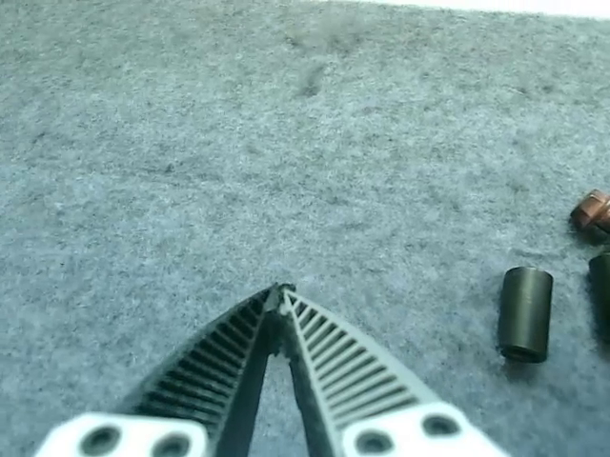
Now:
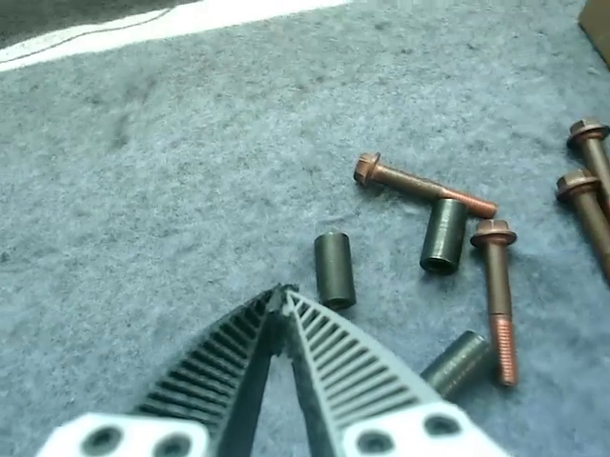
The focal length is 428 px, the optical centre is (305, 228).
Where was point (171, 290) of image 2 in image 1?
[326, 264]
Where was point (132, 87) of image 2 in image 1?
[335, 39]
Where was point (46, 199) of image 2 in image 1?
[223, 125]
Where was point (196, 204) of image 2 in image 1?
[375, 181]
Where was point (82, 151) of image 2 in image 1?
[269, 89]
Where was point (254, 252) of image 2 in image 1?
[428, 257]
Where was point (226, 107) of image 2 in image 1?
[432, 88]
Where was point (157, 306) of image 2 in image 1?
[308, 275]
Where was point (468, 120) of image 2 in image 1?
out of view
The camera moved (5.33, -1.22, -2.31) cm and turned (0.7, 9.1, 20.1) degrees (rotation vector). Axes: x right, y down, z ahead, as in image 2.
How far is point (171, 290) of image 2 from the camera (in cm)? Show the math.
Same point in image 1: (326, 264)
Lens distortion: small
Without the rotation = (326, 264) rotated by (-0.7, -9.1, -20.1) degrees = (271, 272)
Shift in x = 271 − 171 = 100 px
Pixels from centre = 271 − 305 = -34 px
Depth = (focal length × move right − pixels from centre × move ahead) / shift = (428 × 5.33 − (-34) × (-2.31)) / 100 = (2281.24 − 78.54) / 100 = 2202.7 / 100 = 22.0 cm
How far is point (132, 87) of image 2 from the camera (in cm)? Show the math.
Same point in image 1: (335, 39)
Lens distortion: small
Without the rotation = (335, 39) rotated by (-0.7, -9.1, -20.1) degrees = (202, 56)
Shift in x = 202 − 132 = 70 px
Pixels from centre = 202 − 305 = -103 px
Depth = (focal length × move right − pixels from centre × move ahead) / shift = (428 × 5.33 − (-103) × (-2.31)) / 70 = (2281.24 − 237.93) / 70 = 2043.31 / 70 = 29.2 cm
